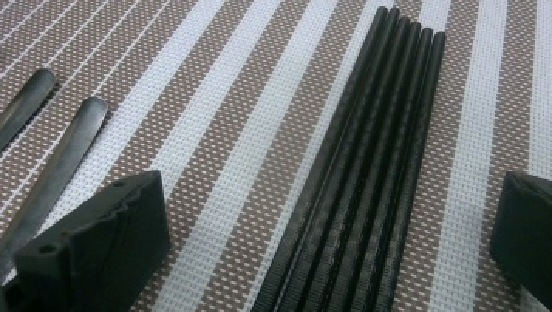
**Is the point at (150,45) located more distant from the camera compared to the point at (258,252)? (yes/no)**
yes

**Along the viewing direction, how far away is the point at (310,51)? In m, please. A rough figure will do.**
Somewhere near 0.13 m.

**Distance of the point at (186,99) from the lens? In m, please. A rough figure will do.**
About 0.12 m.

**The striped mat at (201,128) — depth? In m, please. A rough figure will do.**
Roughly 0.12 m from the viewpoint.

